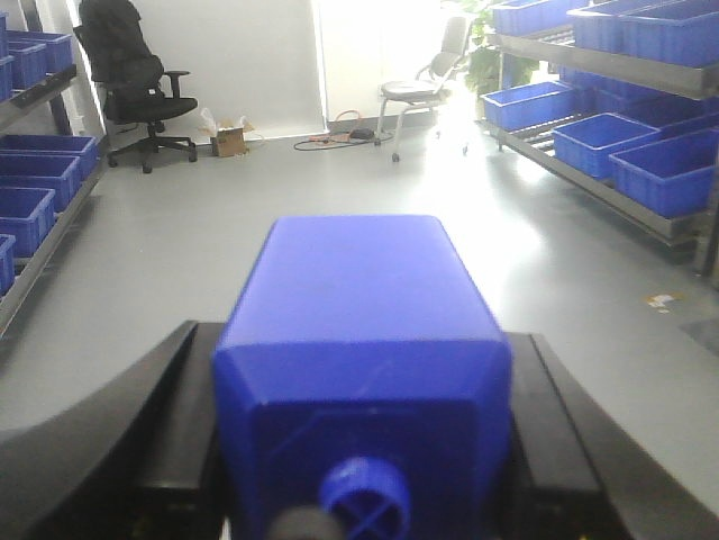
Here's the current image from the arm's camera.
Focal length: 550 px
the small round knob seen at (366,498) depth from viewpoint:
0.2 ft
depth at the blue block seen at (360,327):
0.3 ft
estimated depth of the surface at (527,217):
8.8 ft
